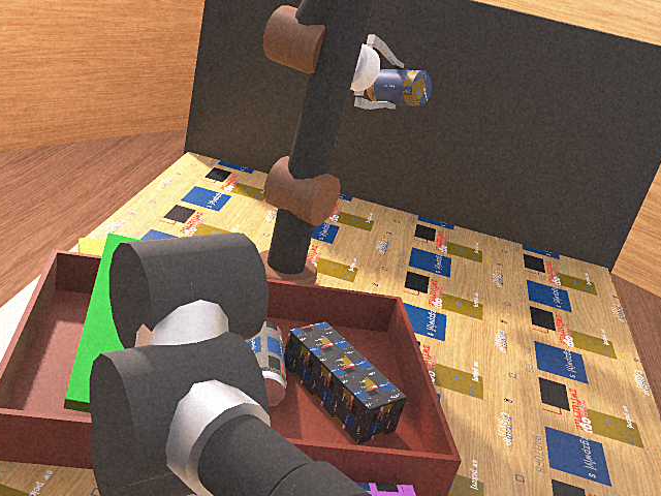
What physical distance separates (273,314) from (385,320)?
7.97 inches

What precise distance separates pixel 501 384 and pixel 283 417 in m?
0.417

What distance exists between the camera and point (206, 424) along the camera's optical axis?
505mm

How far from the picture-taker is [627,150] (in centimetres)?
170.5

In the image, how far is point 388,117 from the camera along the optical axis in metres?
1.770

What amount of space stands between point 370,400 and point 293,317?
29.9cm

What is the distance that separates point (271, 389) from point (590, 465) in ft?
1.649

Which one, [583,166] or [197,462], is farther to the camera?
[583,166]

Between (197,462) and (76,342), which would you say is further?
(76,342)

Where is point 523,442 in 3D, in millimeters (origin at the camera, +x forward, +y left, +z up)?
(1146, -296, -300)

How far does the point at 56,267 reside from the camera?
119.5cm

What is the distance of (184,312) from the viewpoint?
589 millimetres

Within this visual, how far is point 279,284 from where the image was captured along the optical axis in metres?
1.261

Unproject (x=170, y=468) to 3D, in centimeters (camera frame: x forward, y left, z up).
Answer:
(52.7, 11.5, -15.9)

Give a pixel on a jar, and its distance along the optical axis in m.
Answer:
(401, 87), 1.468 m

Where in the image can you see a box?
(343, 381)

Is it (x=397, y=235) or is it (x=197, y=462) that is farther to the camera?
(x=397, y=235)

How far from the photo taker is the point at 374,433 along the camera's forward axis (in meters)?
1.062

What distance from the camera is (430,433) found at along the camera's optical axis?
105.7 centimetres
